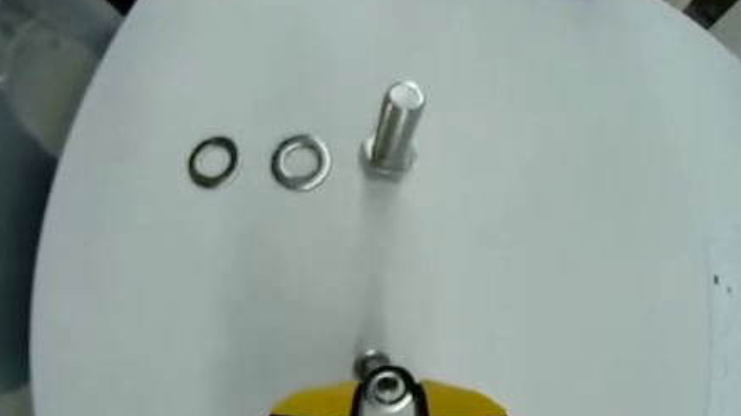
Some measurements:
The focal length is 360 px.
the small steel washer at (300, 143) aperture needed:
0.036 m.
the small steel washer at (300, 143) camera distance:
0.210 m.
